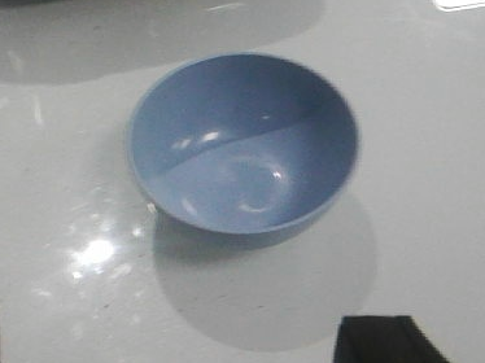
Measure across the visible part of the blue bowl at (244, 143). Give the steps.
Physical span ≈ 13.2 cm
Edge pixels: (129, 144), (357, 144)
Apparent span = 357 − 129 = 228 px
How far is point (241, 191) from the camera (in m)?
0.413
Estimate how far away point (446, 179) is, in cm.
41.1
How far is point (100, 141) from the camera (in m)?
0.445
